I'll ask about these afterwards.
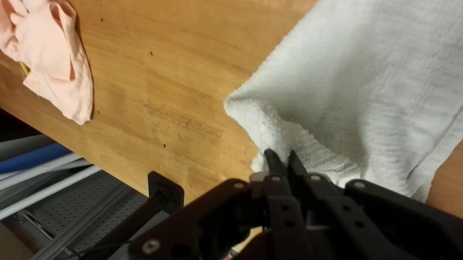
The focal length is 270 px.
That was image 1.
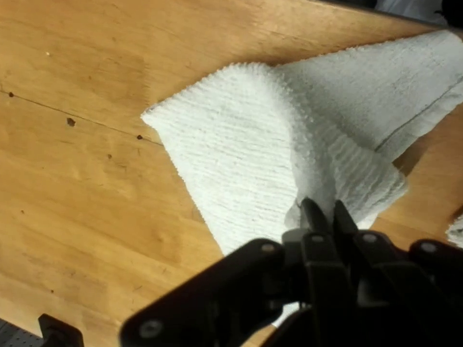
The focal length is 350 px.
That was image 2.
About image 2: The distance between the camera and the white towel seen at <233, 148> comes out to 28.5 cm.
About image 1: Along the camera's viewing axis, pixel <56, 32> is 39.1 cm out.
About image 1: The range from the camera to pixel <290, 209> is 9.7 cm.
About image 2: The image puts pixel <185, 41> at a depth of 27.1 cm.
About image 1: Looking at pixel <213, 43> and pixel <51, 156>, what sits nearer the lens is pixel <213, 43>.
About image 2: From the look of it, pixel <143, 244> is 40.7 cm from the camera.
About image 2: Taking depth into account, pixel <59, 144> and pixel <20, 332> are 93.9 cm apart.
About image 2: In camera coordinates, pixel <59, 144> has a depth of 37.9 cm.
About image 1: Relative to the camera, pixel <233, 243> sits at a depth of 11.8 cm.
